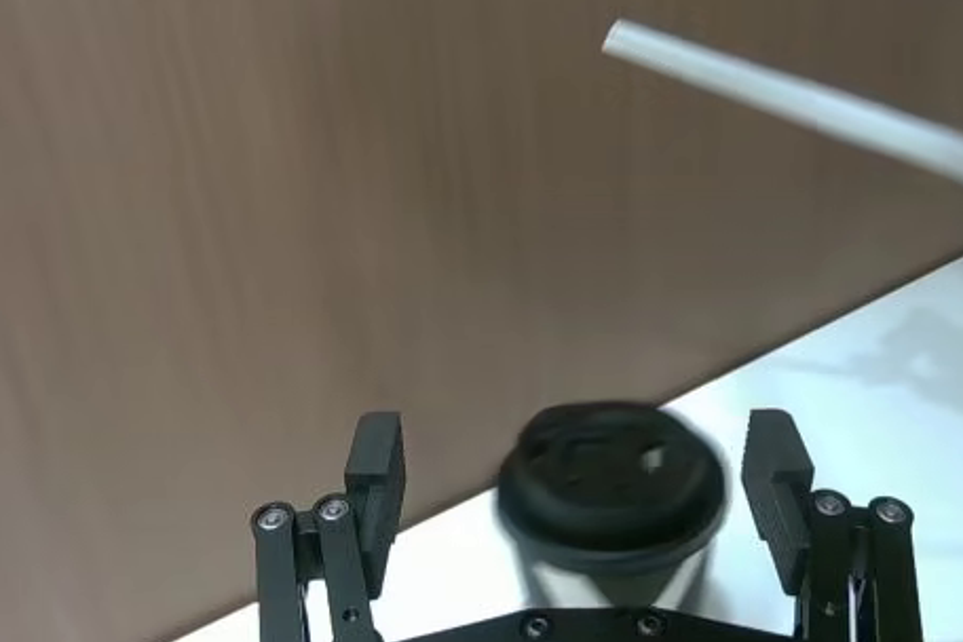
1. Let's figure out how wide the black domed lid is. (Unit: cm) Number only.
8.3
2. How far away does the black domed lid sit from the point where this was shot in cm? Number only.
29.7
